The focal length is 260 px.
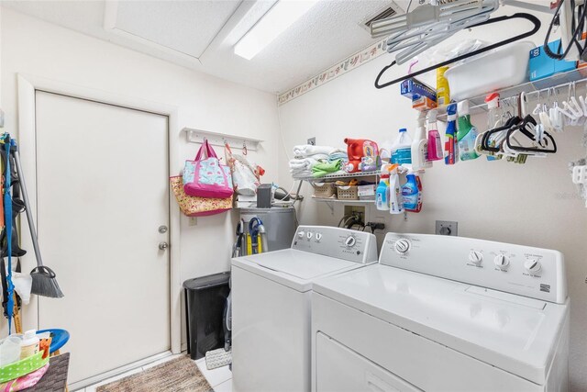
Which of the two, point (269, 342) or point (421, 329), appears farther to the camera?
point (269, 342)

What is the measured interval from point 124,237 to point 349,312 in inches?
72.9

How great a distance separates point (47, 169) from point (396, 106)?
7.70 feet

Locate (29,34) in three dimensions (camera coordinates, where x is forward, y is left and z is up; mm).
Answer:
(1625, 1647, 1008)

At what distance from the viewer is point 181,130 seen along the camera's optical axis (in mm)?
2221

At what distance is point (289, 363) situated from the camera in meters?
1.18

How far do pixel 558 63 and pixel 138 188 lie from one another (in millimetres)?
2478

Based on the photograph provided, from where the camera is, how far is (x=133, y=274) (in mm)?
2049

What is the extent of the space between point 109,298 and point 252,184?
1406 mm

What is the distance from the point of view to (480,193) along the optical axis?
54.4 inches

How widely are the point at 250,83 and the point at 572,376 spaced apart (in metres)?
2.86

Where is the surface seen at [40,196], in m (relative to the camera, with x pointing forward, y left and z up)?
(1.69, 1.65, 0.00)

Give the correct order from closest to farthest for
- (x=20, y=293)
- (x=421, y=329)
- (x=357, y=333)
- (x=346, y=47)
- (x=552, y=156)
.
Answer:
1. (x=421, y=329)
2. (x=357, y=333)
3. (x=552, y=156)
4. (x=20, y=293)
5. (x=346, y=47)

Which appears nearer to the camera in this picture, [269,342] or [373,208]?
[269,342]

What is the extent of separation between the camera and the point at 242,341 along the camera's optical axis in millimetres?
1518

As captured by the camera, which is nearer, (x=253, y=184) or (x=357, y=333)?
(x=357, y=333)

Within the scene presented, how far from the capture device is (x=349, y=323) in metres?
0.94

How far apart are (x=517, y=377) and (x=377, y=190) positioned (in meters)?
0.97

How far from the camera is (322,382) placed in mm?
1042

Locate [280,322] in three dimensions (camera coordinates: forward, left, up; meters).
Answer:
(1.23, 0.06, -0.60)

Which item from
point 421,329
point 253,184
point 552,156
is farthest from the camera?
point 253,184

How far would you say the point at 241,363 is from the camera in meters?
1.54

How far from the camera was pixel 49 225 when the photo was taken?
1.73 m
